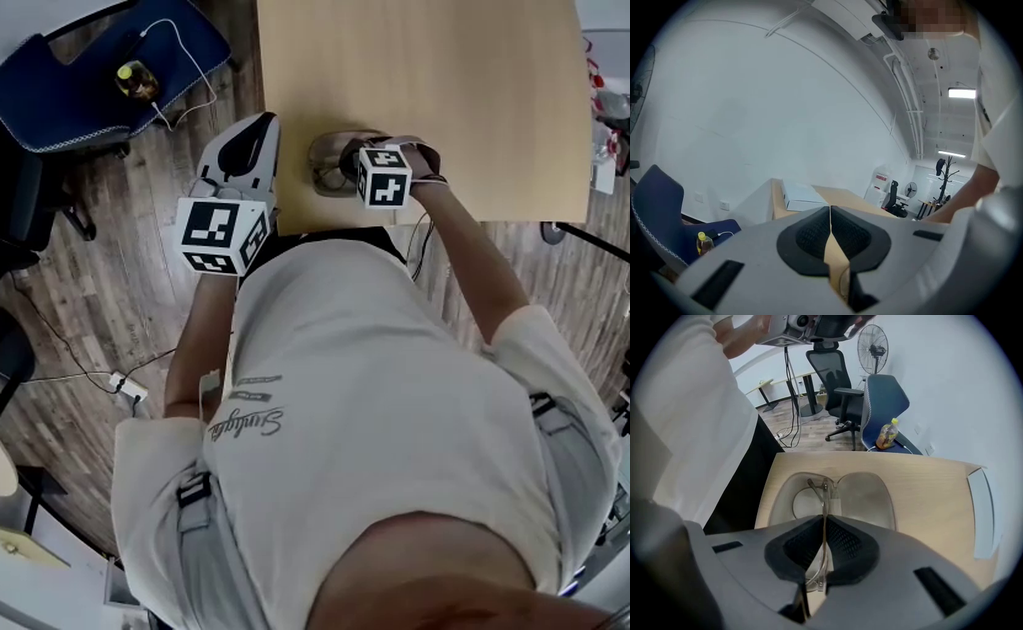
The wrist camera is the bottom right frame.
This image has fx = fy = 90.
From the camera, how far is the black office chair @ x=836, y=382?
70.6 cm
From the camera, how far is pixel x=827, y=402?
77.1 cm
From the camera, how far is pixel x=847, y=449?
113.2 cm
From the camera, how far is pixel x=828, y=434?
119.2 cm
